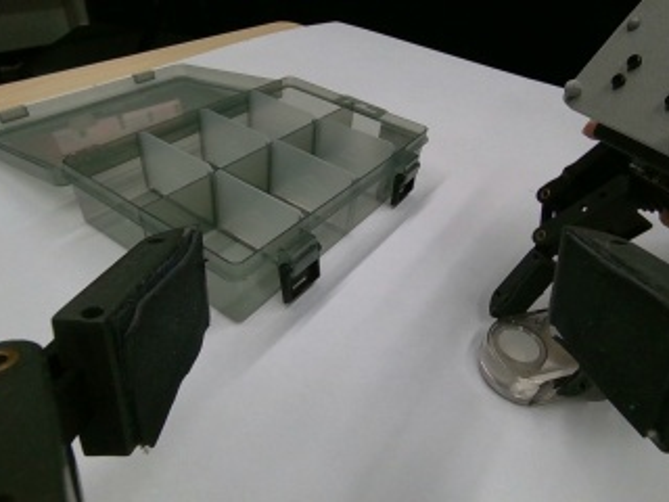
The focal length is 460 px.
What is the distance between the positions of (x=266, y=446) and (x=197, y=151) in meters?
0.215

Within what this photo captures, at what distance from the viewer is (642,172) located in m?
0.187

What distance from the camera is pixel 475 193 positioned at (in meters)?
0.346

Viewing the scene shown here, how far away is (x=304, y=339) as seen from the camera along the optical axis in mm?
222

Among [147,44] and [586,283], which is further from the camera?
[147,44]

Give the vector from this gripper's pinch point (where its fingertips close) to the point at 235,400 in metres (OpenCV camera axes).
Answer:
(-0.056, 0.061, 0.083)

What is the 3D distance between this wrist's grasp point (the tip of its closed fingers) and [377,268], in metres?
0.158

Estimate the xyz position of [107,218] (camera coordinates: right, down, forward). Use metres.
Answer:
(-0.125, -0.018, 0.254)

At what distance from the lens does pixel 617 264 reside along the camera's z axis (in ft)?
0.265

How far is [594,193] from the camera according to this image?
207 millimetres

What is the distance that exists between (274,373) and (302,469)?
0.148 ft

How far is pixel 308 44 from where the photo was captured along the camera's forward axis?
591 millimetres

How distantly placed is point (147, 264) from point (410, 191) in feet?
0.903

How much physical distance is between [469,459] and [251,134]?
8.74 inches

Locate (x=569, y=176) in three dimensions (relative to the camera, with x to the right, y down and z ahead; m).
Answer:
(0.116, -0.037, 0.219)

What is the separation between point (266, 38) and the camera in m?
0.591

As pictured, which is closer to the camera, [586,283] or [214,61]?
[586,283]

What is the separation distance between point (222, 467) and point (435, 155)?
30.1cm

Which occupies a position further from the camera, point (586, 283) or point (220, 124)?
point (220, 124)

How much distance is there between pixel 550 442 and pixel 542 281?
7.6cm

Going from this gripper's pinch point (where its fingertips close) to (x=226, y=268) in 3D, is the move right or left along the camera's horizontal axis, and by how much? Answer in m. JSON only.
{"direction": "left", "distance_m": 0.061}

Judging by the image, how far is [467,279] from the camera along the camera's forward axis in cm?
26.9

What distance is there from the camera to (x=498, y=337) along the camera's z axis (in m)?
0.213

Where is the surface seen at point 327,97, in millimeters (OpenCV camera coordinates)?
(-5, -122, 360)

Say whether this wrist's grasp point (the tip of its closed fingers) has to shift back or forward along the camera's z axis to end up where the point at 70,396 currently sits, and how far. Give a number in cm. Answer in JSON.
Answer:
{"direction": "back", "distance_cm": 4.4}

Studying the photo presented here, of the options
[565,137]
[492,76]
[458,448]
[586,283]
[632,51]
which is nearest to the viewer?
[586,283]

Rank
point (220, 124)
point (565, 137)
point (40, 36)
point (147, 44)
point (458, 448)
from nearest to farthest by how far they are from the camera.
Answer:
point (458, 448) < point (220, 124) < point (565, 137) < point (147, 44) < point (40, 36)
